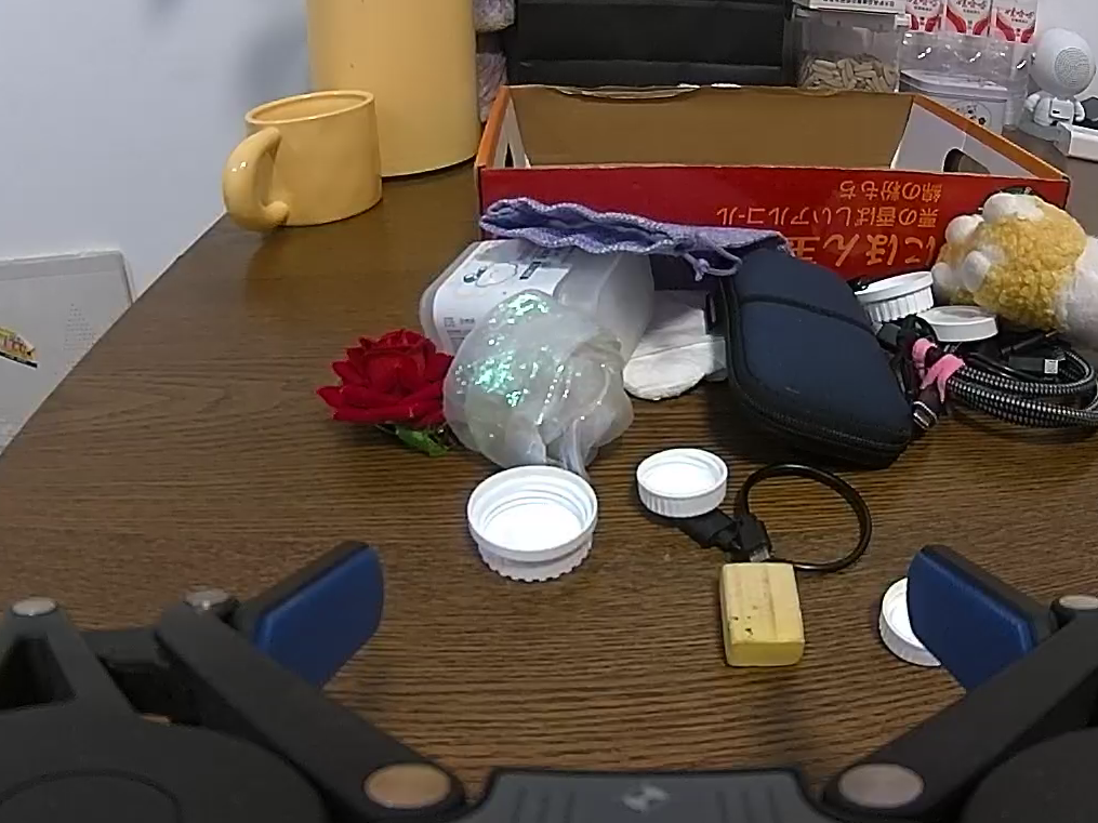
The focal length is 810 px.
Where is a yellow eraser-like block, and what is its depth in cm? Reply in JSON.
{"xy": [756, 593], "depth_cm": 22.5}
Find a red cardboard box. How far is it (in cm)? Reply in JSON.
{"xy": [859, 177], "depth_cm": 39.5}
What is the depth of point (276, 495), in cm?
27.3
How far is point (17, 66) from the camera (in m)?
0.753
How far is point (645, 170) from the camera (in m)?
0.382
